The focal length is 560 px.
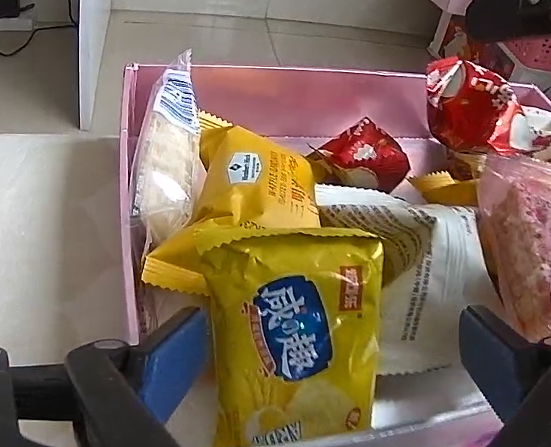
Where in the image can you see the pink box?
[261,92]

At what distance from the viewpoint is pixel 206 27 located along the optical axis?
1.052 metres

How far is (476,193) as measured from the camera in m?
0.225

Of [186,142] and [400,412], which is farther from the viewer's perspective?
[186,142]

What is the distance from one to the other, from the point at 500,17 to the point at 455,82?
0.273 ft

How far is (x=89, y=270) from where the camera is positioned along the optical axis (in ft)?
0.736

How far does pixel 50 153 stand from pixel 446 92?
0.194m

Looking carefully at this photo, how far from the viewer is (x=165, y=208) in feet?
0.660

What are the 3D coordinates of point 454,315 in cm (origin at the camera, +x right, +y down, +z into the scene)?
(6.4, 3.4, 19.3)

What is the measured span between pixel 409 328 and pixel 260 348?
0.061 meters

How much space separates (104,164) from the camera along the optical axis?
270 millimetres

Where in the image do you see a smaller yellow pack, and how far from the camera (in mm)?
[259,182], 209 mm

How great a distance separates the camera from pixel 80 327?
0.205 metres

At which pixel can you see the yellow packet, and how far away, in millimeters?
[295,335], 170 millimeters

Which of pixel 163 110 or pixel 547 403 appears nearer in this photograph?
pixel 547 403

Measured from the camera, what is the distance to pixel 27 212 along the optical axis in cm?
23.8

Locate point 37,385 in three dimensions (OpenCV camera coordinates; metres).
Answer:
(-0.042, 0.029, 0.090)

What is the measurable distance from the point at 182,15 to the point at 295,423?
104.1cm

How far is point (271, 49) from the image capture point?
103.5 cm

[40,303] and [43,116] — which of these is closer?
[40,303]
